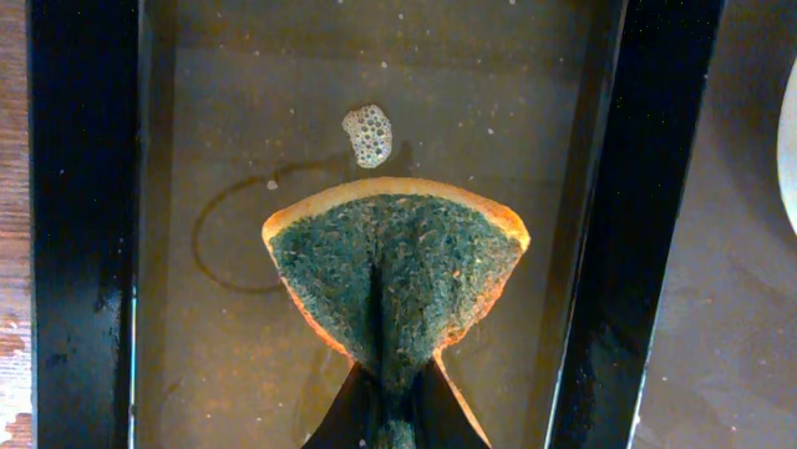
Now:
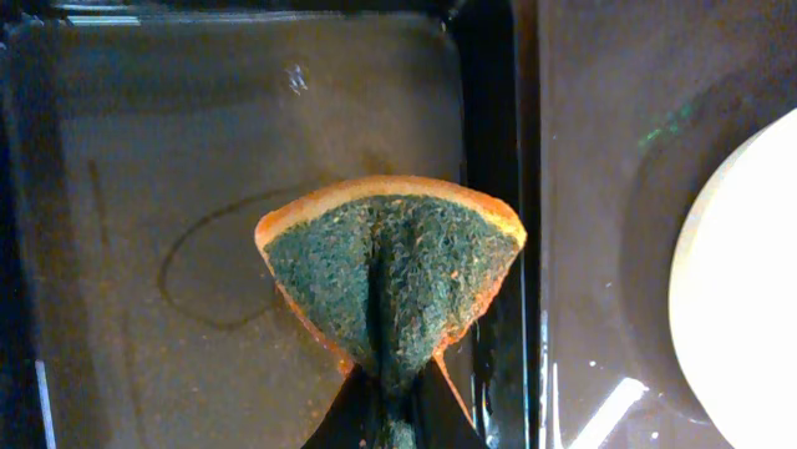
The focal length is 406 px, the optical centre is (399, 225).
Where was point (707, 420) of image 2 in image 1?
out of view
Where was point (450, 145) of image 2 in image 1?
[579, 118]
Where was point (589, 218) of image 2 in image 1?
[706, 230]
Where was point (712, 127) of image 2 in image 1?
out of view
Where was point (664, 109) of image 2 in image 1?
out of view
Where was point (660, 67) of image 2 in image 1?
out of view
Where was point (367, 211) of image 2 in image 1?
moved
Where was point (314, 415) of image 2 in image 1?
hidden
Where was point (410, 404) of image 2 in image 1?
on the gripper
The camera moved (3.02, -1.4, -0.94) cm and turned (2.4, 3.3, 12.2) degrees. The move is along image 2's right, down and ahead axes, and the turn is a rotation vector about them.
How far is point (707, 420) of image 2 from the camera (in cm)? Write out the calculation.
In image 1: out of view, so can't triangulate
Depth by eye ≈ 20.5 cm
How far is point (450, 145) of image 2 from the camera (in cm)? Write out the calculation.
In image 1: (579, 118)
Lens distortion: small
Corrected for the turn = (579, 118) rotated by (-2.4, -3.3, -12.2) degrees = (526, 106)
Disparity in x = 526 − 450 = 76 px
Pixels from centre = 526 − 399 = 127 px
Depth = (focal length × move right − pixels from centre × move ahead) ÷ disparity = (406 × 3.02 − 127 × (-0.94)) ÷ 76 = (1226.12 − (-119.38)) ÷ 76 = 1345.5 ÷ 76 = 17.7 cm
